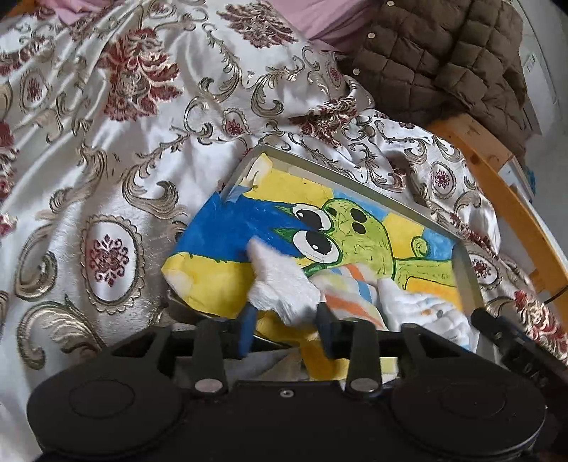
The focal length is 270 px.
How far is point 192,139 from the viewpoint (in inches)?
12.52

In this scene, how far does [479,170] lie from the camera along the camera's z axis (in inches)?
19.38

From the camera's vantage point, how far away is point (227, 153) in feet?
1.064

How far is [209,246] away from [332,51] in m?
0.951

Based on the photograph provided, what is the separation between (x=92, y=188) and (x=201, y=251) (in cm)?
11.5

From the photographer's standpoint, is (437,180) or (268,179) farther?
(437,180)

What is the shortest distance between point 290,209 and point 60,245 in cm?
25.1

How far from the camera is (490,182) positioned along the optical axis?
468 mm

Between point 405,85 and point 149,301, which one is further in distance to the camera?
point 405,85

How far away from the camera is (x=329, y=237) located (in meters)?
0.313

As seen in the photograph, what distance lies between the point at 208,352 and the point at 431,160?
58.7 centimetres

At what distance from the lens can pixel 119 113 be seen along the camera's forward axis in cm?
26.1

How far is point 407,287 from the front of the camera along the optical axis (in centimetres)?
30.7

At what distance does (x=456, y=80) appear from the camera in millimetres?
474

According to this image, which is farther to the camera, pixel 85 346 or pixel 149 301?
pixel 149 301

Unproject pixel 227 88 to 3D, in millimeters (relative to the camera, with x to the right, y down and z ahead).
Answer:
(-100, -254, 372)

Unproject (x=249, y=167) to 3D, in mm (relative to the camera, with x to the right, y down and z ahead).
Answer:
(-47, -93, 314)

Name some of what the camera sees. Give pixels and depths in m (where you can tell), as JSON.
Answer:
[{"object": "fluffy white cloth", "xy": [280, 284]}, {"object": "tray", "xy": [464, 270], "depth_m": 0.350}, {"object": "cartoon-printed liner", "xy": [355, 227], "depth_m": 0.344}, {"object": "bedspread", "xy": [107, 159], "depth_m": 0.209}]
